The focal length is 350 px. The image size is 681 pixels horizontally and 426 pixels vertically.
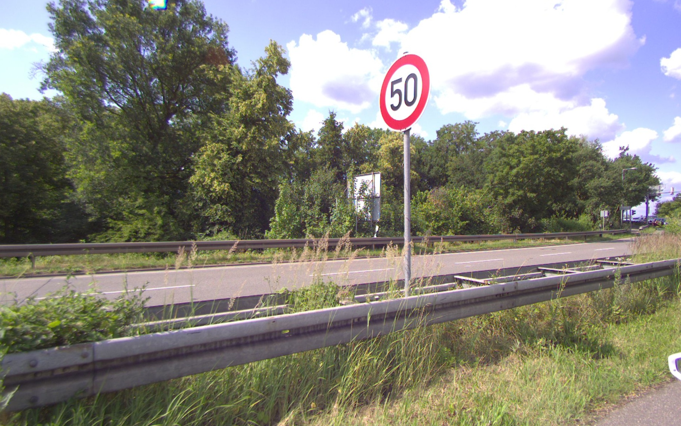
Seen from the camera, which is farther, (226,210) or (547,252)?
(226,210)

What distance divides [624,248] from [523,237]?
20.1 m

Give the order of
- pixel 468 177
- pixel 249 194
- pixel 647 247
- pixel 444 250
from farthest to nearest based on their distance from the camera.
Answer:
pixel 468 177 > pixel 249 194 > pixel 444 250 > pixel 647 247

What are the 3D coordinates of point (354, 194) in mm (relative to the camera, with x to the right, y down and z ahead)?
(722, -940, 18380)

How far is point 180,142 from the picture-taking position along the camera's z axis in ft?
74.0

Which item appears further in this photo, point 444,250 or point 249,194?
point 249,194

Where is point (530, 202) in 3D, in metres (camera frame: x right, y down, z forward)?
(15.99, -0.84, 29.70)

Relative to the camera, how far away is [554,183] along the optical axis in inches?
1227

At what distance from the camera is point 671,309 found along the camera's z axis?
5.52 metres

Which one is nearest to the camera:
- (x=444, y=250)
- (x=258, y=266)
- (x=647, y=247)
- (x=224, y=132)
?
(x=647, y=247)

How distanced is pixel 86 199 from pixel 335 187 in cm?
1338

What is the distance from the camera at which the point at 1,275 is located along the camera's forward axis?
9.14 m

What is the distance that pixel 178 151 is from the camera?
24595 mm

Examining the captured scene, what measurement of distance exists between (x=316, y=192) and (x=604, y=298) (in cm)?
1350

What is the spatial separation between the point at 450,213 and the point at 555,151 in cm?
1011

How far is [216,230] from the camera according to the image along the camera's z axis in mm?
20088

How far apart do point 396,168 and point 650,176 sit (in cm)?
5175

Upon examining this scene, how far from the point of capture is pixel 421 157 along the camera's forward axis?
6021cm

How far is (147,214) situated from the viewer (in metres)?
18.4

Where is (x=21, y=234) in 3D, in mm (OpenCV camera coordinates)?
(-19741, 1254, 21996)

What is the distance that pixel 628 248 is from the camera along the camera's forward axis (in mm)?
7110

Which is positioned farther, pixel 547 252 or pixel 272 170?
pixel 272 170

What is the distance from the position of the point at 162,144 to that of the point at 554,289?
957 inches
